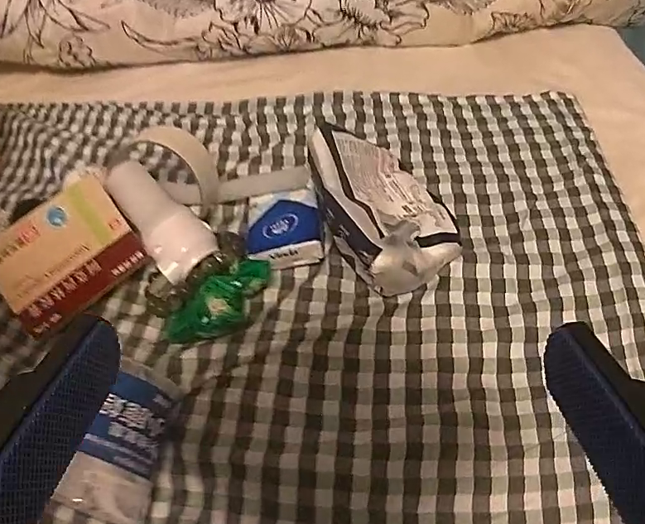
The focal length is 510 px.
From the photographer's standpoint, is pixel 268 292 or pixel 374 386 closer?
pixel 374 386

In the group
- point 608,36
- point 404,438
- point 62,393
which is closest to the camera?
point 62,393

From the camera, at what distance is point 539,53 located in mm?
526

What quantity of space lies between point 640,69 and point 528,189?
0.305m

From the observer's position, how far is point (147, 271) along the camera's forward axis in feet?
1.203

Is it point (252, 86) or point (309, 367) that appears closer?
point (309, 367)

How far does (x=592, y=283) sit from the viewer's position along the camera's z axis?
12.49 inches

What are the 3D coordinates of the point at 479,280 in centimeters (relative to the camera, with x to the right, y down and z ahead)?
(10.6, 1.4, 33.5)

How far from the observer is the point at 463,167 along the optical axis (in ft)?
1.315

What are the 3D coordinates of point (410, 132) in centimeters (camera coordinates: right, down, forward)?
(7.6, -11.0, 42.5)

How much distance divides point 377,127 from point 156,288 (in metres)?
0.233

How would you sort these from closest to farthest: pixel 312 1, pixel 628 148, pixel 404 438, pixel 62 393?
pixel 62 393 → pixel 404 438 → pixel 628 148 → pixel 312 1

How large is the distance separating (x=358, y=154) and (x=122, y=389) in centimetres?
22.2

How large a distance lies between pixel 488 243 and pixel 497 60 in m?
0.283

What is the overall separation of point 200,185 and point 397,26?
1.054ft

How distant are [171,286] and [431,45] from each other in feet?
1.338

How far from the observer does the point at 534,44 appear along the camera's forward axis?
54.1cm

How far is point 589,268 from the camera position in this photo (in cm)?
32.4

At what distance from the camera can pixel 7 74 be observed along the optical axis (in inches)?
22.65

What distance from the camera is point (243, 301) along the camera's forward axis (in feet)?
1.052

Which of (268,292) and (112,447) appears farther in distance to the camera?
(268,292)

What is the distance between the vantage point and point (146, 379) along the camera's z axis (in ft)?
0.846

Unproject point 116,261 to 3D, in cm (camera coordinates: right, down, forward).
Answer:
(-14.3, 0.3, 33.7)
